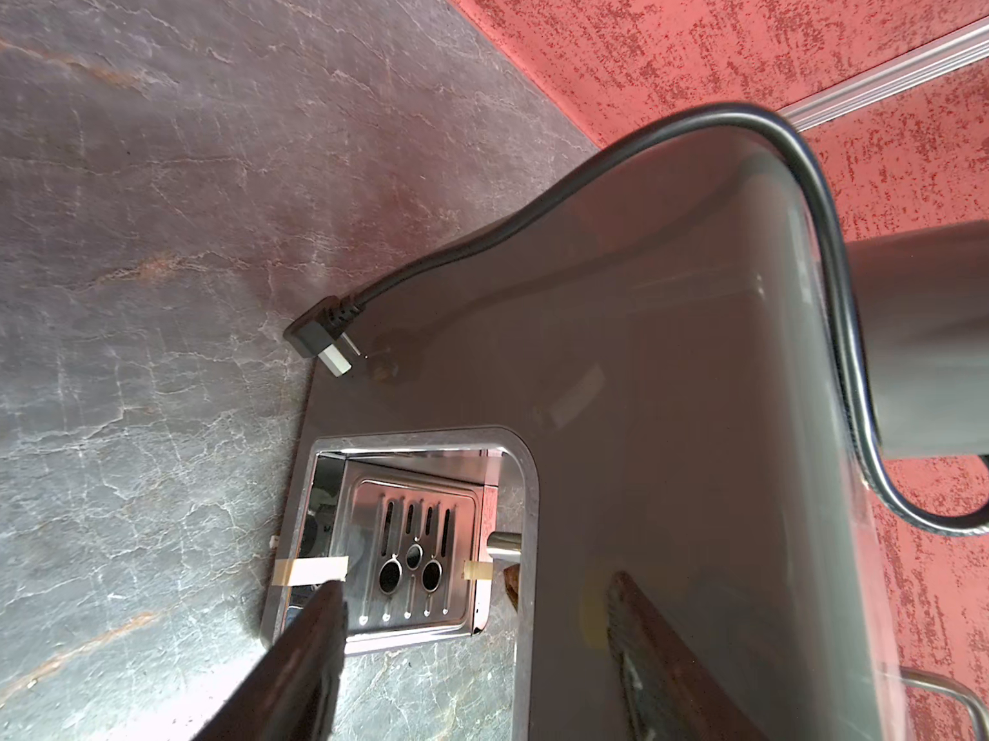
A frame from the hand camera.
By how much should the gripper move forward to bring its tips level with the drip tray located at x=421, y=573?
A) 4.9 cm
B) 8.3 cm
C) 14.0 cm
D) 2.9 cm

C)

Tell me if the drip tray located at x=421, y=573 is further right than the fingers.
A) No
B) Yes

A)

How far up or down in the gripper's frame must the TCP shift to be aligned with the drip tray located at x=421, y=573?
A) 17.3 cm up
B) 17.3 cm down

B)

